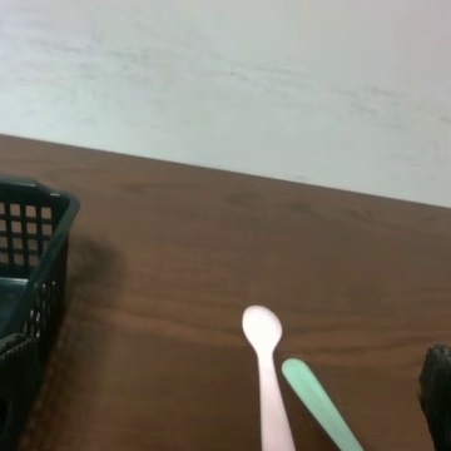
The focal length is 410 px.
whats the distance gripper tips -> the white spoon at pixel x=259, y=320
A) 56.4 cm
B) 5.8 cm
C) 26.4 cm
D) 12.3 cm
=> C
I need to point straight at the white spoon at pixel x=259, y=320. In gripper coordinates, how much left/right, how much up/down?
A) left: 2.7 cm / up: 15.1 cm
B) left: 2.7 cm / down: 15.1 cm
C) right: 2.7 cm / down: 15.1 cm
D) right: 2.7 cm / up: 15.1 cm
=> C
